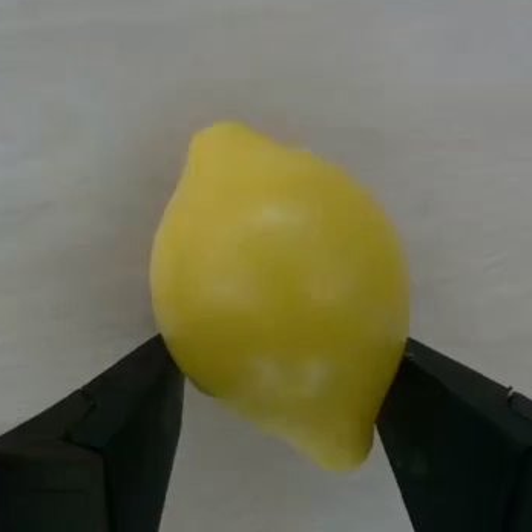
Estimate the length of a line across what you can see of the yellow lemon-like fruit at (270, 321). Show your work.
True span ~ 4.8 cm
Endpoints: (236, 410), (331, 164)
Apparent span = sqrt((331 - 236)**2 + (410 - 164)**2) = 264 px
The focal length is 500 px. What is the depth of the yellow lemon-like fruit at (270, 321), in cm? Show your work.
Depth = focal length * true span / apparent span = 500 * 4.8 / 264 = 9.1 cm
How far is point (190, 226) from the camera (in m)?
0.090
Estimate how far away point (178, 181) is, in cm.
10.7
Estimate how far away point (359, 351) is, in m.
0.085
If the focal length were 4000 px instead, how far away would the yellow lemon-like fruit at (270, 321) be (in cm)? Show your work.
Depth = focal length * true span / apparent span = 4000 * 4.8 / 264 = 72.7 cm
